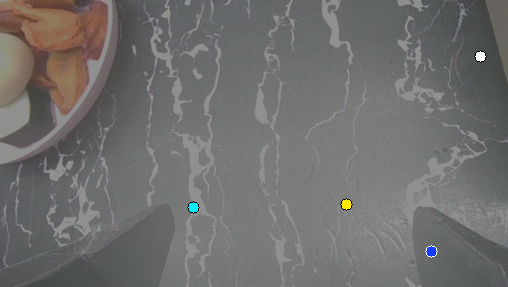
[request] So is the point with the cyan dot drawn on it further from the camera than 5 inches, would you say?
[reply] Yep.
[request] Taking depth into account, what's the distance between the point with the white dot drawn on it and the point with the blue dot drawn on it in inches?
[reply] 7.1
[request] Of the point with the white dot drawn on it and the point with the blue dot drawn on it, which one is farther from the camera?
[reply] point with the white dot drawn on it
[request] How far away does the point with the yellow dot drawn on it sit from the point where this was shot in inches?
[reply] 10.3
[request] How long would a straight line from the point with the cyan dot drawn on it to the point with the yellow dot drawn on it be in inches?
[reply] 4.3
